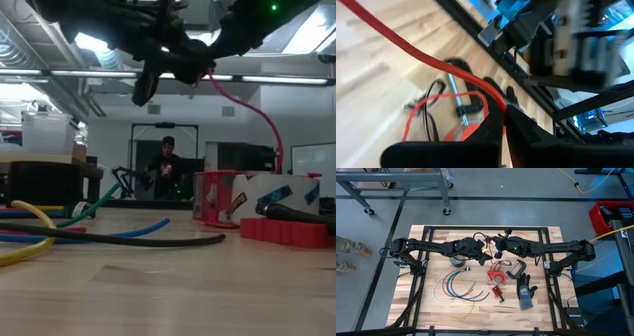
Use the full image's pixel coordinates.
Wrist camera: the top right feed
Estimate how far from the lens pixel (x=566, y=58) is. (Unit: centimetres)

9.7 centimetres

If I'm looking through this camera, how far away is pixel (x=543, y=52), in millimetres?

121 millimetres

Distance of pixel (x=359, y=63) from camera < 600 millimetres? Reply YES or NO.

YES

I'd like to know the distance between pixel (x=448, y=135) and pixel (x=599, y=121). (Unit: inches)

113.5 inches

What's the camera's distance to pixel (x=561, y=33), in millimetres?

96 millimetres

